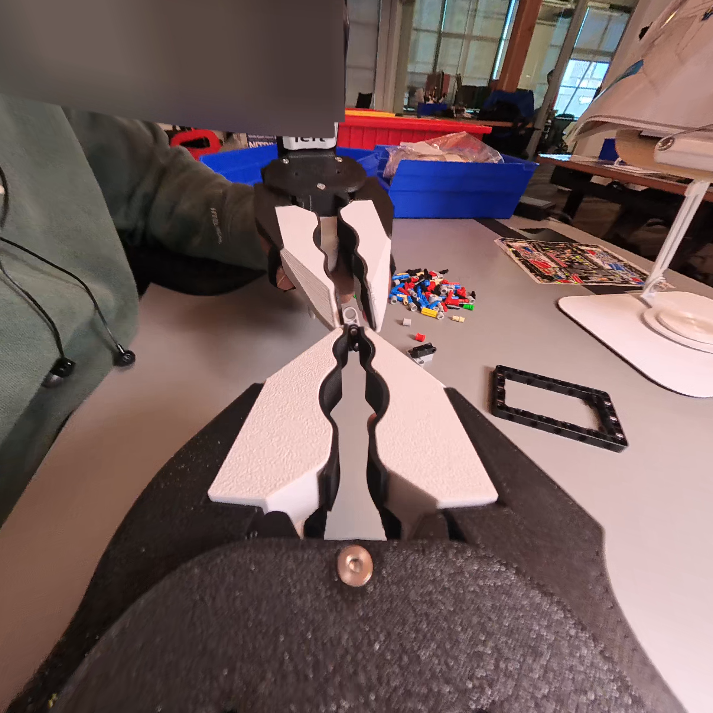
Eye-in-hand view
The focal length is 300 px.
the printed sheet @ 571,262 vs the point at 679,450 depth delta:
26 cm
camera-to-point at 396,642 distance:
4 cm
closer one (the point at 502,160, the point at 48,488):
The point at 48,488
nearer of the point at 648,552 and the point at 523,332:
The point at 648,552
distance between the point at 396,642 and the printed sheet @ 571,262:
58 cm
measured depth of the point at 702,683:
13 cm
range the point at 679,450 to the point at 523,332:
15 cm
